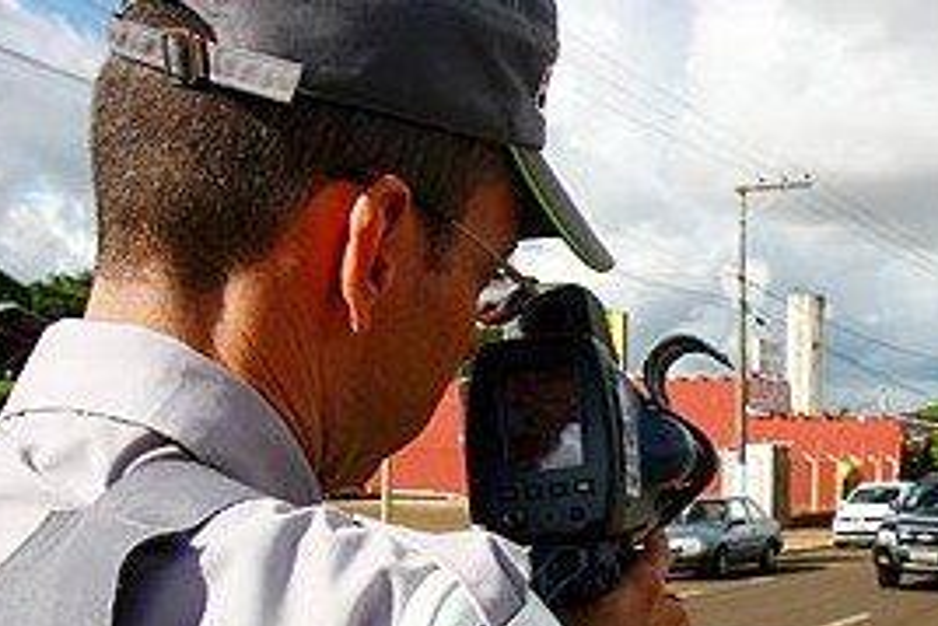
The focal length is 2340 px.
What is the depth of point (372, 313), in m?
0.910
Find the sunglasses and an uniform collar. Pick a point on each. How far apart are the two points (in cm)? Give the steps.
Sunglasses: at (498, 285), depth ≈ 95.2 cm
Uniform collar: at (166, 400), depth ≈ 87.4 cm
Gap in the image plane ≈ 12.9 cm
Depth gap = 95.2 − 87.4 = 7.8 cm
Total distance = √(gap in the image plane² + depth gap²) = √(12.9² + 7.8²) = 15.1 cm
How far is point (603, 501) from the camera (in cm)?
94.2
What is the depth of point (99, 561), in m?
0.827
